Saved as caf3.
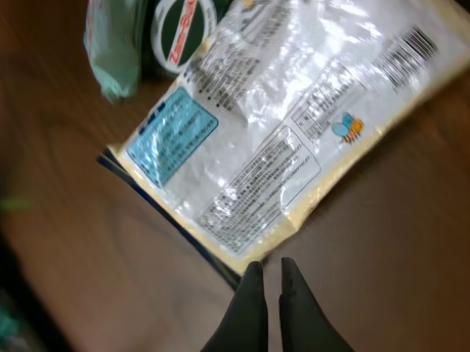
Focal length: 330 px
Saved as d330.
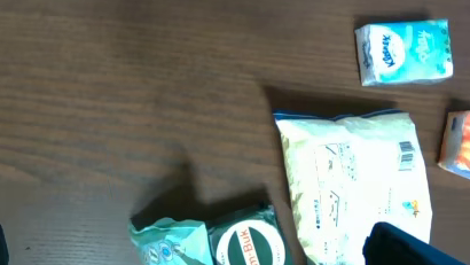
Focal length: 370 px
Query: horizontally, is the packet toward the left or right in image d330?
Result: right
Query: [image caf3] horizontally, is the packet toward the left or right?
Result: right
